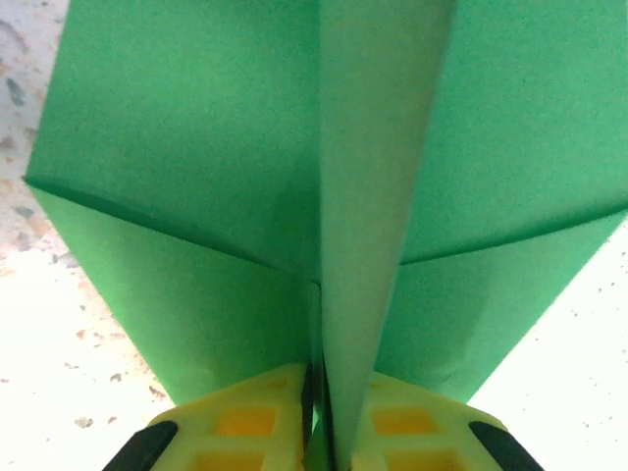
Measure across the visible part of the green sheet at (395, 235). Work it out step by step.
Actual size ≈ 12.4 cm
Edge pixels: (62, 235), (607, 235)
Size in the image = 607 - 62 = 545 px
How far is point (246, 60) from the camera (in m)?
0.068
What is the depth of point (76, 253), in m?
0.070
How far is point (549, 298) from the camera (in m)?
0.099
